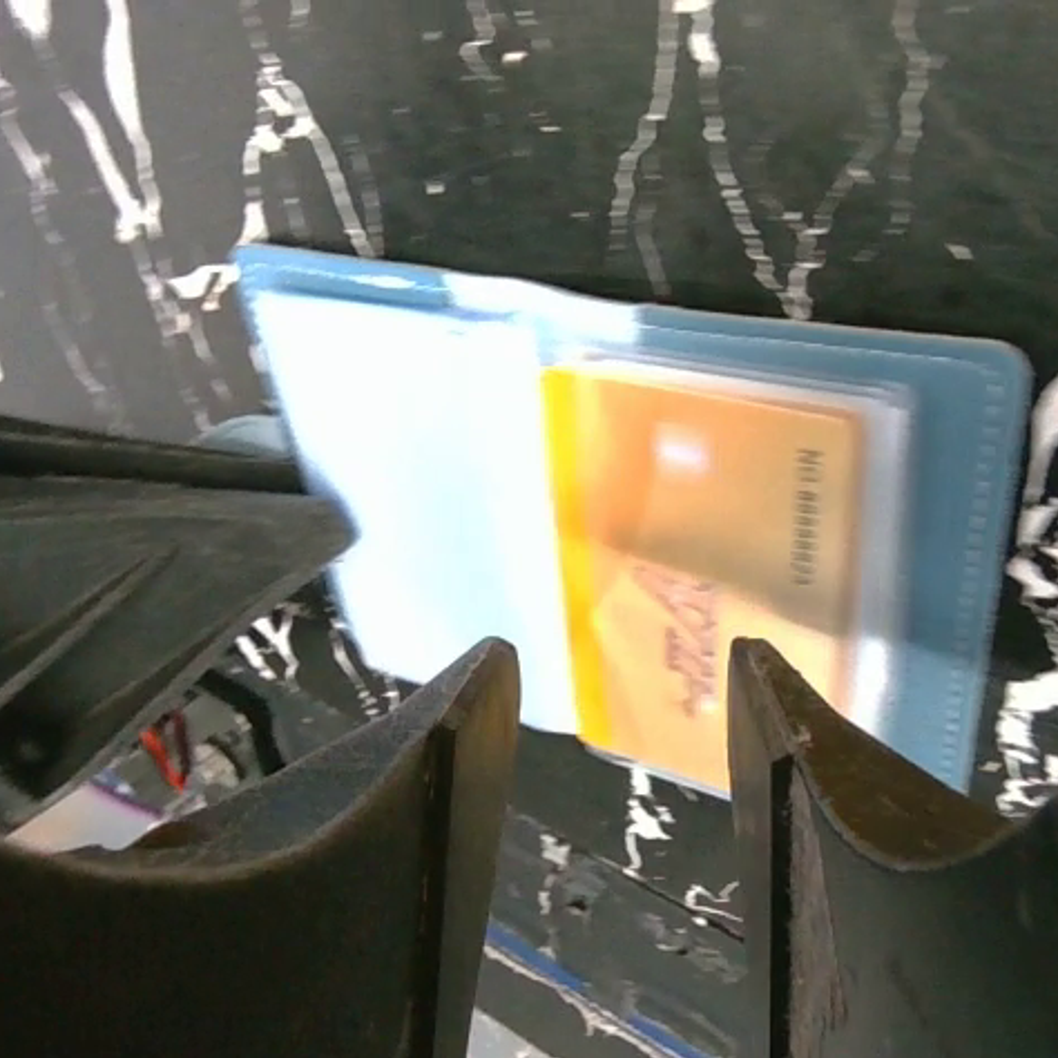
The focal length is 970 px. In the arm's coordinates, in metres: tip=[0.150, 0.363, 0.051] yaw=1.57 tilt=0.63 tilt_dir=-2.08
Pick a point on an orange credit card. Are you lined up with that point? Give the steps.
Orange credit card: pixel (708, 478)
Spot straight below the gripper: (712, 566)
Error right in the picture ≈ -0.001 m
Error up in the picture ≈ 0.018 m
Picture right, in the arm's axes = (cos(yaw), sin(yaw)) = (cos(1.57), sin(1.57)) = (0.001, 1.000)
Picture up, in the arm's axes = (-sin(yaw), cos(yaw)) = (-1.000, 0.001)
Move = error right × picture right + error up × picture up = -0.001 × (0.001, 1.000) + 0.018 × (-1.000, 0.001) = (-0.018, -0.001) m
Target = tip + move = (0.150, 0.363) + (-0.018, -0.001) = (0.132, 0.362) m
Distance to move = √((-0.018)² + (-0.001)²) = 0.018 m
Lined up (within 0.02 m)? 0.018 < 0.02, so yes
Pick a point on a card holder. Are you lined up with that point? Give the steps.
Card holder: pixel (411, 356)
Spot straight below the gripper: (712, 566)
Error right in the picture ≈ -0.065 m
Error up in the picture ≈ 0.026 m
Picture right, in the arm's axes = (cos(yaw), sin(yaw)) = (cos(1.57), sin(1.57)) = (0.001, 1.000)
Picture up, in the arm's axes = (-sin(yaw), cos(yaw)) = (-1.000, 0.001)
Move = error right × picture right + error up × picture up = -0.065 × (0.001, 1.000) + 0.026 × (-1.000, 0.001) = (-0.026, -0.065) m
Target = tip + move = (0.150, 0.363) + (-0.026, -0.065) = (0.124, 0.298) m
Distance to move = √((-0.026)² + (-0.065)²) = 0.070 m
Lined up (within 0.02 m)? 0.070 ≥ 0.02, so no
